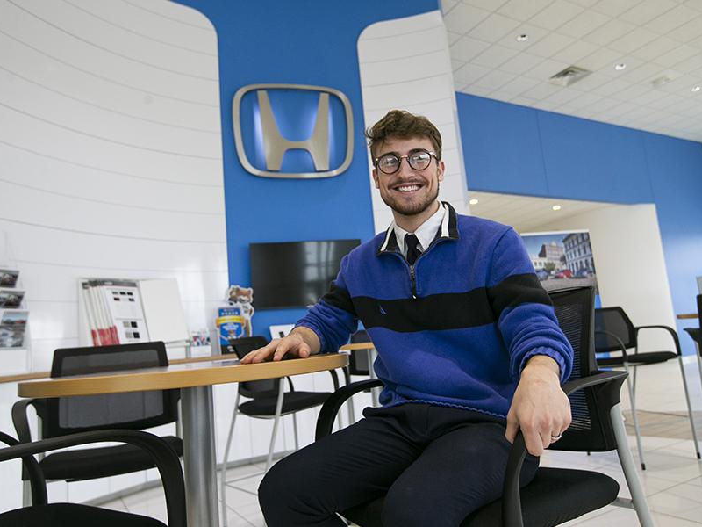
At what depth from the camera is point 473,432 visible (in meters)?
1.07

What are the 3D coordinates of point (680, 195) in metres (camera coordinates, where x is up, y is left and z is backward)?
(1.21, -5.83, -9.21)

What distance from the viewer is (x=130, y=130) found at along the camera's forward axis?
3.85 meters

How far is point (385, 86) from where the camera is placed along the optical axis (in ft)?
15.8

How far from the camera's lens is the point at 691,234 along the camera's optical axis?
913 centimetres

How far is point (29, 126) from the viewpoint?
3.24 m

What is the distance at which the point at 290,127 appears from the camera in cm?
467

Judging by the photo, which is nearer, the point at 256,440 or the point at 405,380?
the point at 405,380

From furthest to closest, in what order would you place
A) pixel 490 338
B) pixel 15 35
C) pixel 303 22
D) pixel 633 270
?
pixel 633 270 → pixel 303 22 → pixel 15 35 → pixel 490 338

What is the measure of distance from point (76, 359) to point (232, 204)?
249 cm

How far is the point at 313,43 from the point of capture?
480 centimetres

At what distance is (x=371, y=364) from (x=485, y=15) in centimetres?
440

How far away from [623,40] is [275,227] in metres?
4.99

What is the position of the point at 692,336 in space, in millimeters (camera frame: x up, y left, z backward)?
(-378, -1765, -2688)

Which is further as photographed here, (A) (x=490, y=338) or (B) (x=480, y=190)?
(B) (x=480, y=190)

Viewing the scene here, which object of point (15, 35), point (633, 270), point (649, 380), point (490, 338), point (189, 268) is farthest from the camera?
point (633, 270)

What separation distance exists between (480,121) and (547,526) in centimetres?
684

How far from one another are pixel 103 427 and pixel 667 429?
3.76 m

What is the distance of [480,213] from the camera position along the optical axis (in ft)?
33.1

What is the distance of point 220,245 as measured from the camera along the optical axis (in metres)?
4.22

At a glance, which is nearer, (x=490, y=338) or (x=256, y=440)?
(x=490, y=338)

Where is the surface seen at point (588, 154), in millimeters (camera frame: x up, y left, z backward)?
(1754, -3807, -8316)

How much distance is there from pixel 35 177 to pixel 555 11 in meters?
5.30
